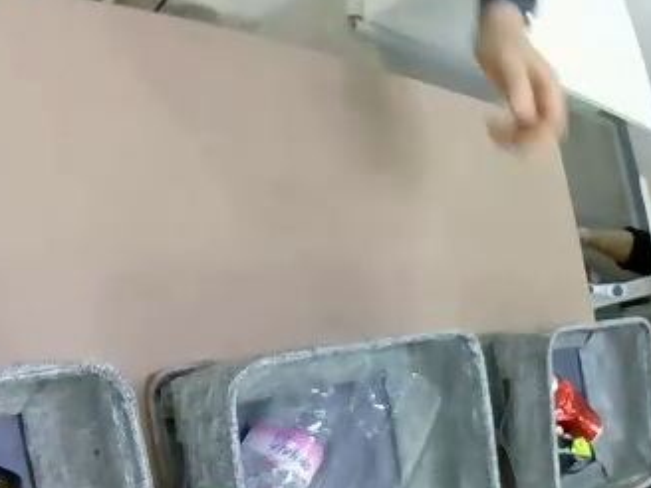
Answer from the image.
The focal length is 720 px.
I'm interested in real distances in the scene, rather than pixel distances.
d(pixel column 161, row 441, pixel column 179, row 219) = 18.0 cm.
point-to-point distance pixel column 130, row 487–pixel column 439, row 445 = 34.9 cm.
depth to pixel column 179, row 219 = 58.3 cm.
estimated depth of pixel column 310, row 56 = 74.2 cm.
